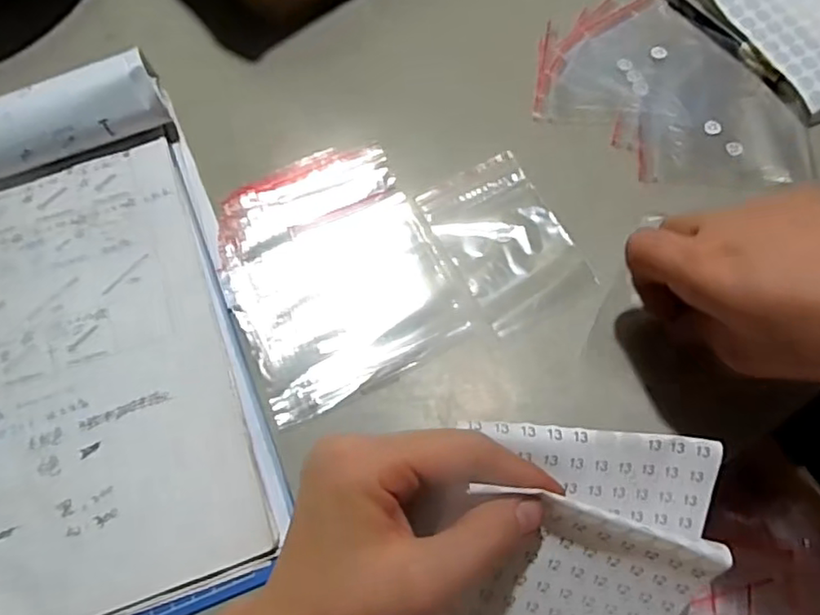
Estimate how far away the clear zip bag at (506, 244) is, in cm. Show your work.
Edges: (462, 172), (545, 310)
True span ≈ 9.3 cm
Span in pixels = √((545 - 462)² + (310 - 172)²) = 161 px
Focal length ≈ 620 px
Depth = focal length · true span / span in pixels = 620 · 9.3 / 161 = 35.8 cm
